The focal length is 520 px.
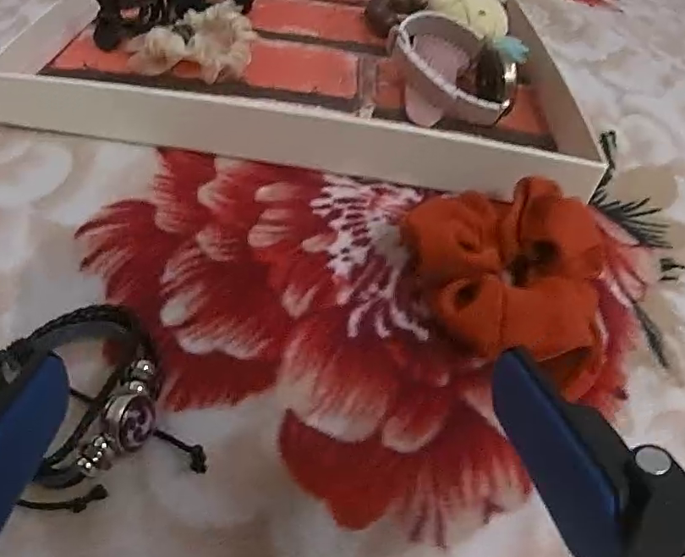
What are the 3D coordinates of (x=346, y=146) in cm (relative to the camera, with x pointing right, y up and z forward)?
(0.2, 5.9, 23.1)

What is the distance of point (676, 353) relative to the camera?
0.21 m

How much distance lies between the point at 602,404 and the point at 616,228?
11.2 cm

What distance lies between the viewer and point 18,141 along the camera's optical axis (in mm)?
228

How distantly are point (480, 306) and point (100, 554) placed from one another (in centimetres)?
14.4

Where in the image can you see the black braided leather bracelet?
(99, 395)

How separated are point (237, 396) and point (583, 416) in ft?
0.38

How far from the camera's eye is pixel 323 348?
0.616ft

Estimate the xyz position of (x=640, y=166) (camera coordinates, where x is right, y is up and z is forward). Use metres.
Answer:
(0.197, 0.064, 0.296)

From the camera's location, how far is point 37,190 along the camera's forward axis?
0.21 meters

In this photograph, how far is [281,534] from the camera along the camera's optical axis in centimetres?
14.5

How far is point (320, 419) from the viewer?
0.17m

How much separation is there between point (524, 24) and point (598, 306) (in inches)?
9.49

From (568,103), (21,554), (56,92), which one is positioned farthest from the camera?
(568,103)

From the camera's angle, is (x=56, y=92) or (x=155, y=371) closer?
(x=155, y=371)

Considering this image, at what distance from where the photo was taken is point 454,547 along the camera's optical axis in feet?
0.48

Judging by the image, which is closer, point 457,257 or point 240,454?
point 240,454

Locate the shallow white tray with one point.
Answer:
(276,132)

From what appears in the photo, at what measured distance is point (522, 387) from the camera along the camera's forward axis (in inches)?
3.99

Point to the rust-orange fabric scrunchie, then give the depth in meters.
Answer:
[513,278], 0.190 meters
